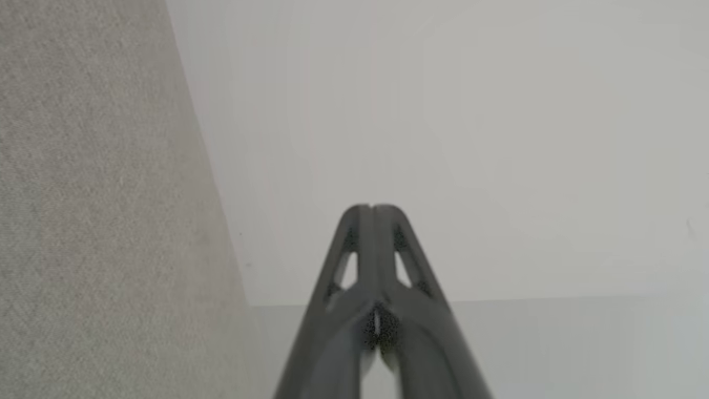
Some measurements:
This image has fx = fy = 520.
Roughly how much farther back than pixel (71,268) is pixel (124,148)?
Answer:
The front-to-back separation from pixel (71,268) back to pixel (124,148) is 2.0 inches.
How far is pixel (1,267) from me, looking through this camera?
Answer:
Along the camera's viewing axis, pixel (1,267) is 8.0 inches out.
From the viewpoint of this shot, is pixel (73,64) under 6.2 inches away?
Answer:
Nope
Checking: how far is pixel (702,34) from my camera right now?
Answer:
Pixel (702,34) is at a depth of 18.8 inches.
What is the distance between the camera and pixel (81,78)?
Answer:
The range from the camera to pixel (81,78) is 9.9 inches.
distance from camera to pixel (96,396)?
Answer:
Pixel (96,396) lies at roughly 10.7 inches from the camera.
